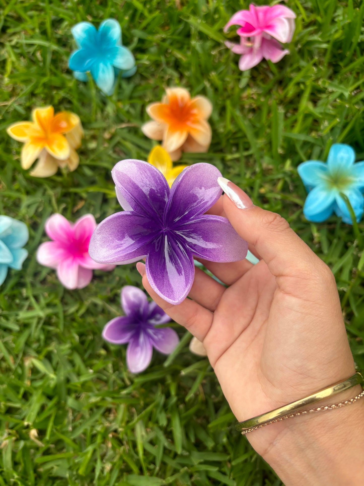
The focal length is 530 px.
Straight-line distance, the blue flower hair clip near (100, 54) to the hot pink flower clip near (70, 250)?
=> 0.203 meters
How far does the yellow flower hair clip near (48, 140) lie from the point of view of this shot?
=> 0.514 meters
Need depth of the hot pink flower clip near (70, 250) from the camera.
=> 0.505 meters
